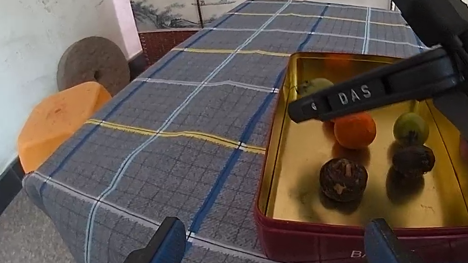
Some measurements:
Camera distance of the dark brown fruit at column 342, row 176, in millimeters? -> 223
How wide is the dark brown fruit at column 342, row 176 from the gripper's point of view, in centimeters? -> 4
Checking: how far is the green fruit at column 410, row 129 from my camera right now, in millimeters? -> 253
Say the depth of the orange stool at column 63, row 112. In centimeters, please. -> 68
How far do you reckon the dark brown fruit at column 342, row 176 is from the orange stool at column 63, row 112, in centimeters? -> 82
